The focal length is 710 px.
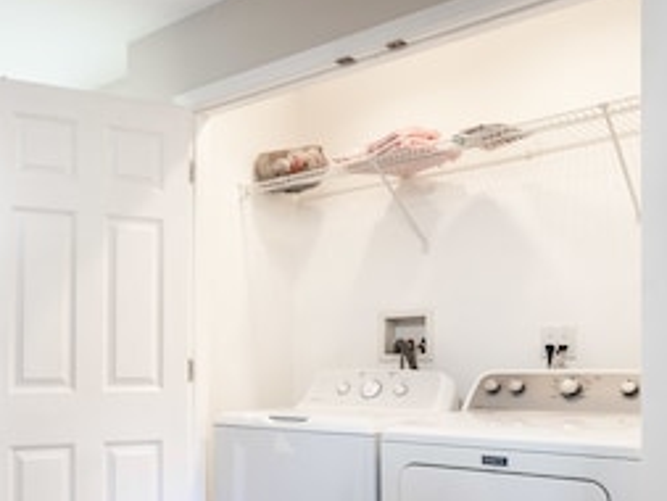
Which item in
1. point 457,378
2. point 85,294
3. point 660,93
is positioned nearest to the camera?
point 660,93

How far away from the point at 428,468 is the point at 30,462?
51.6 inches

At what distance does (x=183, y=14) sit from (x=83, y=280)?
3.81ft

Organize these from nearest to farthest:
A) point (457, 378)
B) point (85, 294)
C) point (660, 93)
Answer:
point (660, 93), point (85, 294), point (457, 378)

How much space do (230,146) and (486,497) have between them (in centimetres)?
182

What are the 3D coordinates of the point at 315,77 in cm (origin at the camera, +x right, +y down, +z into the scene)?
(-9, -59, 266)

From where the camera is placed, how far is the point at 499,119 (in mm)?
3001

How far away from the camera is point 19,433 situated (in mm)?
2201

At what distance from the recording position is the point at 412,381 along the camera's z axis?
2799mm

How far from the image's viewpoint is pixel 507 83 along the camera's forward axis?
302 centimetres

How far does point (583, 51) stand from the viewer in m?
2.87

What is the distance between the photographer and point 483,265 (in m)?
2.92

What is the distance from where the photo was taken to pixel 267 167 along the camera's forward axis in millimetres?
3190

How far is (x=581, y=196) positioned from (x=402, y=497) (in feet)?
4.14

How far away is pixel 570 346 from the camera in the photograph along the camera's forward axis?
106 inches

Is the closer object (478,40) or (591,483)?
(591,483)

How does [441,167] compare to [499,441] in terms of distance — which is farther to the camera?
[441,167]

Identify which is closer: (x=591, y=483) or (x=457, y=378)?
(x=591, y=483)

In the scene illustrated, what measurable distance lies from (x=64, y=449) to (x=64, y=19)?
67.0 inches

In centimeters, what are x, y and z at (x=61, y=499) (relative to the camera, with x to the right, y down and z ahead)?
(-94, 87, 225)

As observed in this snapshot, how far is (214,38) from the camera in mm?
2823

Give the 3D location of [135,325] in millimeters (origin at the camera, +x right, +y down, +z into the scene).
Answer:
(-738, 278, 2540)

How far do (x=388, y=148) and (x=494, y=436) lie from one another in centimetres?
119
